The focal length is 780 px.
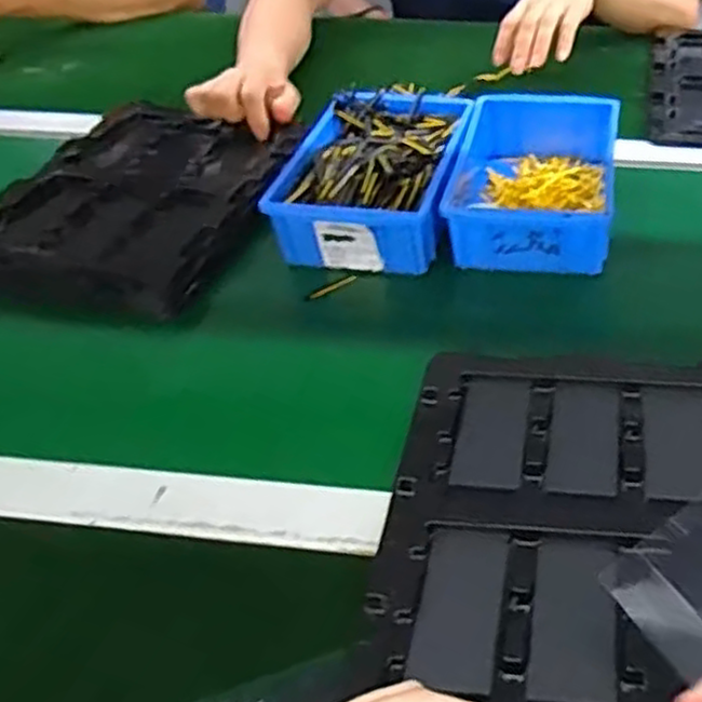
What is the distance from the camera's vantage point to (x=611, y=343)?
25.43 inches

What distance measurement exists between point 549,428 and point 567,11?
535 mm

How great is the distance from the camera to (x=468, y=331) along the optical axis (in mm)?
671

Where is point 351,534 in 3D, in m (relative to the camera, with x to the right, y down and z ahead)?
(0.007, 0.105, 0.469)

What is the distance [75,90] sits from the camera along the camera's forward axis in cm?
100.1

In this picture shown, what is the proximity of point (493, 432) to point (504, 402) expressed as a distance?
27 millimetres

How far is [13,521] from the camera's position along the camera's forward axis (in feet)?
1.770

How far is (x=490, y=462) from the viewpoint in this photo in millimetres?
475

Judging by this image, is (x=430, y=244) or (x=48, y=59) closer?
(x=430, y=244)

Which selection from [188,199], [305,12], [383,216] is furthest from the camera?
[305,12]

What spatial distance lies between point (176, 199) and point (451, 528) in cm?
42.7

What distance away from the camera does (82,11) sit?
3.664 feet

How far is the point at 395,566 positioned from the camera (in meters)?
0.436

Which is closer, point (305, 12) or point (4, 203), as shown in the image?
point (4, 203)

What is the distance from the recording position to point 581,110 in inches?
27.78

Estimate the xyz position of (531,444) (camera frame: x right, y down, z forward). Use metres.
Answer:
(0.117, 0.059, 0.479)

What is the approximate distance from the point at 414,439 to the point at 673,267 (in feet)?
0.954

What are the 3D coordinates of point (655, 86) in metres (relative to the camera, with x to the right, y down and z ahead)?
(0.332, -0.289, 0.785)

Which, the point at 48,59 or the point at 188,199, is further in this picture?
the point at 48,59

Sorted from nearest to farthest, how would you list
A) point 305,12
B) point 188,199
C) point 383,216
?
1. point 383,216
2. point 188,199
3. point 305,12

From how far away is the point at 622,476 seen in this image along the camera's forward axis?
1.465 ft

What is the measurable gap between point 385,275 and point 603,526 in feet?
0.997

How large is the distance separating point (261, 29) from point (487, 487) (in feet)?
2.099
